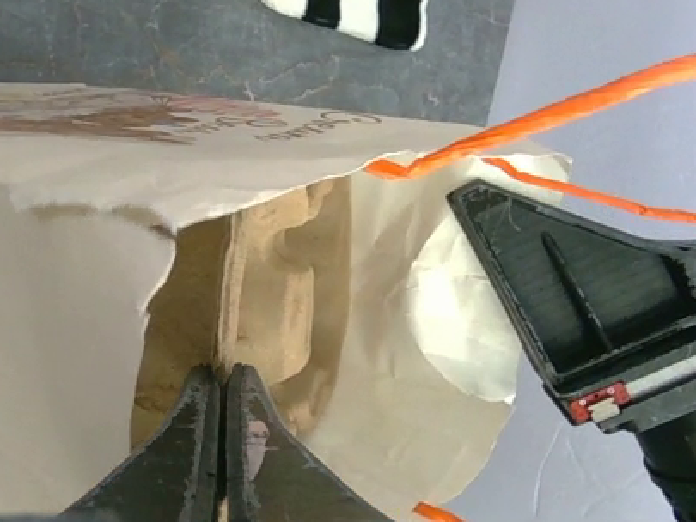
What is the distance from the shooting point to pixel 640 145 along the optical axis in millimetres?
818

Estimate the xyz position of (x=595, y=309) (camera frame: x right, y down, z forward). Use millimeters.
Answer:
(90, 19, 292)

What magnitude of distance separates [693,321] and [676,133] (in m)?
0.580

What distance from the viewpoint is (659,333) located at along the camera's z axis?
0.284 m

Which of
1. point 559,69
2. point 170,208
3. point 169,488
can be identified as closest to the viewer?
point 169,488

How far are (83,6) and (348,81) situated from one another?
26.6cm

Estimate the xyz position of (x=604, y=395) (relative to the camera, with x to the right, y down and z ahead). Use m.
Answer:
(0.088, 0.048, 0.275)

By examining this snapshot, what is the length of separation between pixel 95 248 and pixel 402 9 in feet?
1.892

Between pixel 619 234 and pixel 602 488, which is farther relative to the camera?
pixel 602 488

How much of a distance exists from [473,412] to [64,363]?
0.635ft

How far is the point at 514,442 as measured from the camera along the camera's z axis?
33.24 inches

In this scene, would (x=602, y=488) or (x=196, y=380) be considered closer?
(x=196, y=380)

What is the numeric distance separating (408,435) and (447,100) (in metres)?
0.545

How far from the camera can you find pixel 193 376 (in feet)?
0.444

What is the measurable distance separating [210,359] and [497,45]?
0.767 metres

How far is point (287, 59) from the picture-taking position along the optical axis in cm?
55.5

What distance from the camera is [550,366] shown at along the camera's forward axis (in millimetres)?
289

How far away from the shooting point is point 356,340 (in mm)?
303

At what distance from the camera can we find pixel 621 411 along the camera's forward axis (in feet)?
0.899

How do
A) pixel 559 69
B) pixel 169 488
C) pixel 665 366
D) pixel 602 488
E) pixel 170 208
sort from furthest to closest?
pixel 559 69, pixel 602 488, pixel 665 366, pixel 170 208, pixel 169 488

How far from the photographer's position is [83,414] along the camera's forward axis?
126mm

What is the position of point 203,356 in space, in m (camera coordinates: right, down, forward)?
(-0.030, 0.019, 0.148)

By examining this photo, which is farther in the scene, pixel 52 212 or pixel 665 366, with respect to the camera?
pixel 665 366
